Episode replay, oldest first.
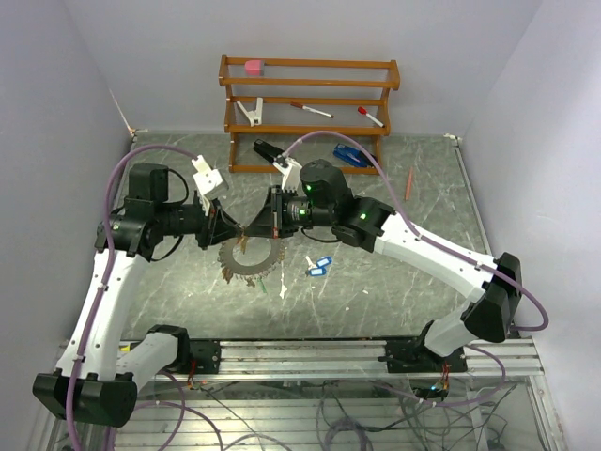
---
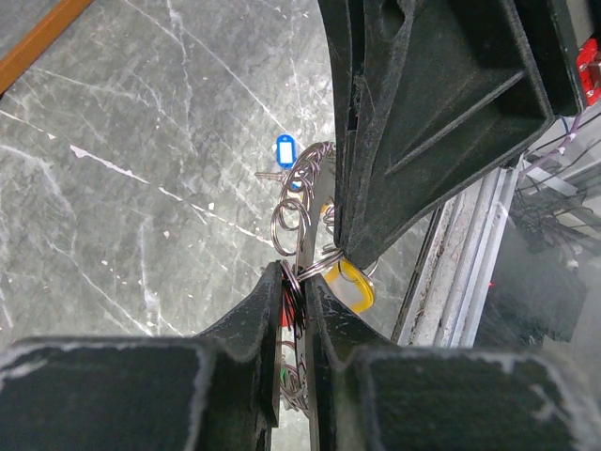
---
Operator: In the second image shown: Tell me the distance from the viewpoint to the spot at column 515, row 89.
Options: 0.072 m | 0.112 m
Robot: 0.112 m
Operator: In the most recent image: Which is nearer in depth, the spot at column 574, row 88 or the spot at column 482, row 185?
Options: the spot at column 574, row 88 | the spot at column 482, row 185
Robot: the spot at column 574, row 88
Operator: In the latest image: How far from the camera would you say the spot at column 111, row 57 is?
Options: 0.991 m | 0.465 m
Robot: 0.465 m
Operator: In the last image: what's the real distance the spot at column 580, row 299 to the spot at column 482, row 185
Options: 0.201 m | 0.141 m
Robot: 0.201 m
